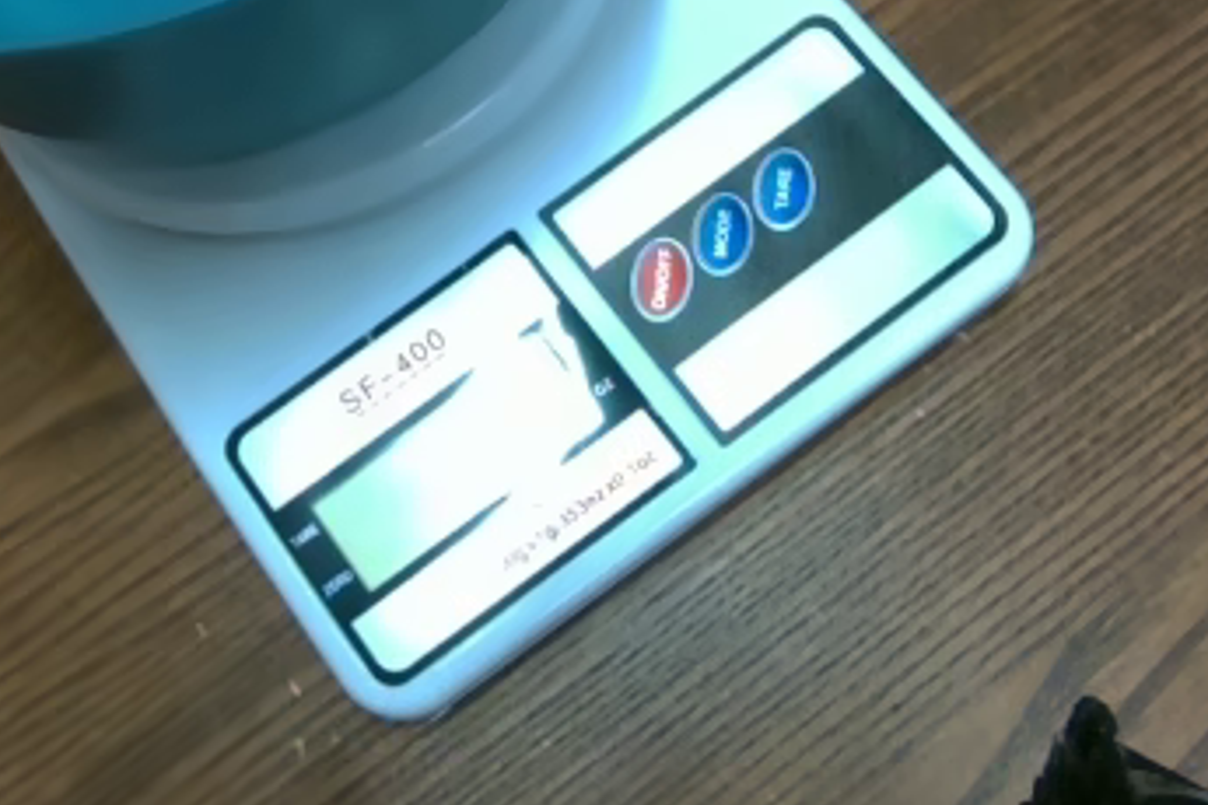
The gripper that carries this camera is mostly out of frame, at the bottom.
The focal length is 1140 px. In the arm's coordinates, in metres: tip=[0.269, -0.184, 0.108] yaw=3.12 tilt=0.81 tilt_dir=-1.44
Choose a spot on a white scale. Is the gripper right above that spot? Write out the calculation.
White scale: at (491, 316)
Spot straight below the gripper: (603, 792)
Gap right in the picture ~ -0.017 m
Gap up in the picture ~ 0.083 m
Picture right, in the arm's axes = (cos(yaw), sin(yaw)) = (cos(3.12), sin(3.12)) = (-1.000, 0.022)
Picture up, in the arm's axes = (-sin(yaw), cos(yaw)) = (-0.022, -1.000)
Move = gap right * picture right + gap up * picture up = -0.017 * (-1.000, 0.022) + 0.083 * (-0.022, -1.000) = (0.015, -0.083) m
Target = tip + move = (0.269, -0.184) + (0.015, -0.083) = (0.284, -0.267) m
Distance to move = sqrt(0.015**2 + (-0.083)**2) = 0.084 m
Lined up (within 0.02 m)? 0.084 >= 0.02, so no
